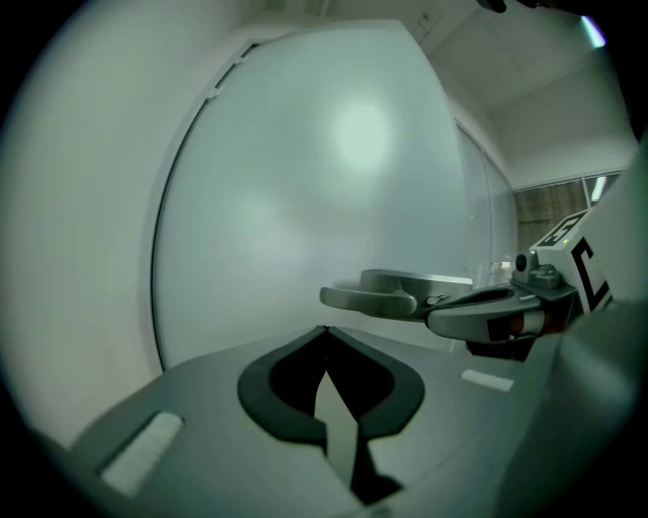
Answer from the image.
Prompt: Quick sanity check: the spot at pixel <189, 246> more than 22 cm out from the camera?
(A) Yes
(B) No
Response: A

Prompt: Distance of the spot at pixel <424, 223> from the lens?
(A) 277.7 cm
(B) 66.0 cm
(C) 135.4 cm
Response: B

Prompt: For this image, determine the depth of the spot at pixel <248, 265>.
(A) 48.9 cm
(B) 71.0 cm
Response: A

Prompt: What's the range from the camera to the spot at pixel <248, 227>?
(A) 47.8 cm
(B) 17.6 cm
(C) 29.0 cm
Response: A

